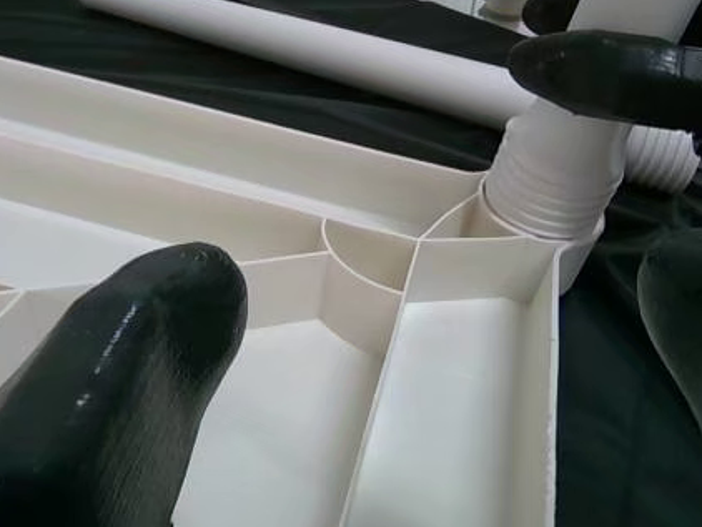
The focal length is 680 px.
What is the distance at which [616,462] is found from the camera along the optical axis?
0.22 metres

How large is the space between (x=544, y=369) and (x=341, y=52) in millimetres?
239

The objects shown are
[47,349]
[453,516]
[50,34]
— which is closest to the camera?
[47,349]

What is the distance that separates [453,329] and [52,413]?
0.20 meters

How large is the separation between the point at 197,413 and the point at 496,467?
136mm

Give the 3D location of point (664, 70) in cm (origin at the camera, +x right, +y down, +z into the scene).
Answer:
(9.3, -5.7, 18.9)

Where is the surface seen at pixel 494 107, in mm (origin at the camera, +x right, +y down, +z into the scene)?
(82, -89, 372)

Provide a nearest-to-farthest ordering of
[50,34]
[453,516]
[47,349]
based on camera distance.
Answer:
[47,349] → [453,516] → [50,34]

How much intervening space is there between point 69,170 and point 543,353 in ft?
0.63

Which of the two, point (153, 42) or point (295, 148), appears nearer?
point (295, 148)

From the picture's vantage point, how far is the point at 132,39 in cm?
40.7

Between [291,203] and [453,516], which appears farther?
[291,203]

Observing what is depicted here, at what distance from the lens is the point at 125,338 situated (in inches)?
2.75

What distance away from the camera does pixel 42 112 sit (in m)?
0.30

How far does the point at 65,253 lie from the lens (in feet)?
0.85

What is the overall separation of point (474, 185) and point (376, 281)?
64 millimetres

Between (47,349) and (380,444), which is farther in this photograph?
(380,444)

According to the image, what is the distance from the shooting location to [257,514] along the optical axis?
0.616 feet

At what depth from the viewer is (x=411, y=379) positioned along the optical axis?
22.5 cm

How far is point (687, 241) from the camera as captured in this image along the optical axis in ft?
0.28

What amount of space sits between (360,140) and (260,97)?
66 millimetres

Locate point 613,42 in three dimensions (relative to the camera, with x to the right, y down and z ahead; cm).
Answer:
(7.9, -6.6, 19.2)

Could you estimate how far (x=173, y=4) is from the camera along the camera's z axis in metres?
0.40
